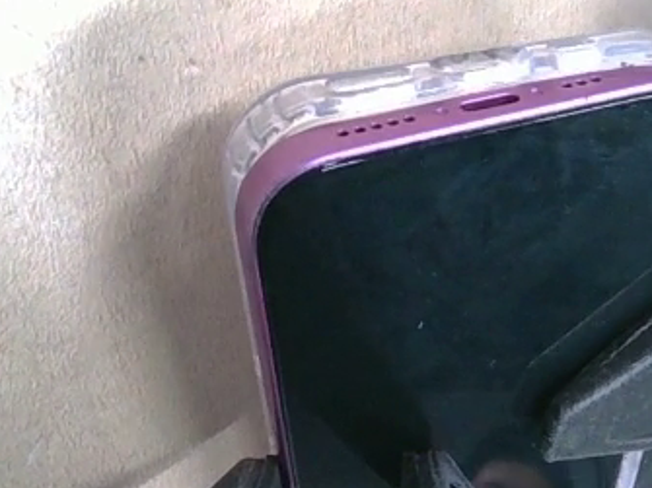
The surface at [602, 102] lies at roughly five inches from the camera.
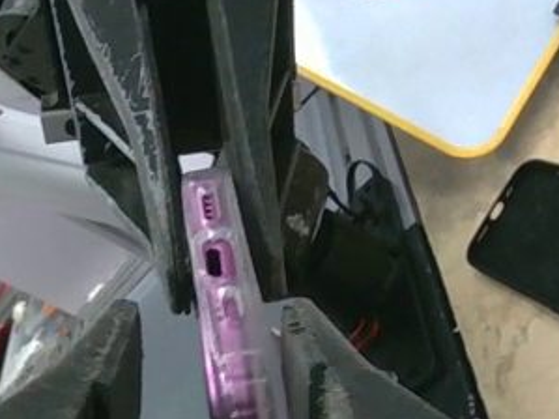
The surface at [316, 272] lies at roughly twenty inches from the camera.
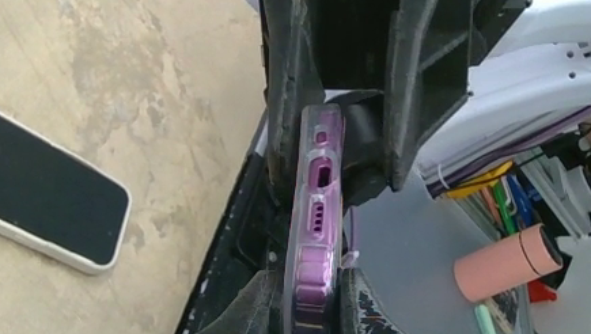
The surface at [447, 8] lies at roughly eight inches from the camera.
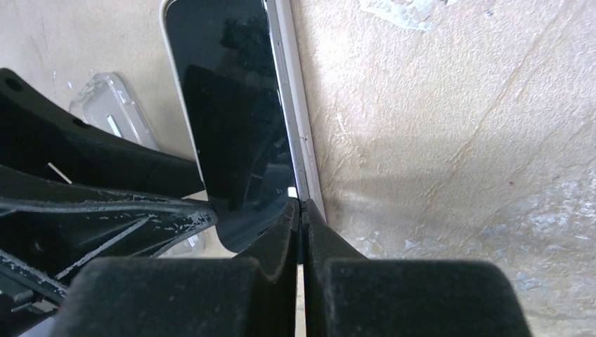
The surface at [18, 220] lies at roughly five inches from the camera.
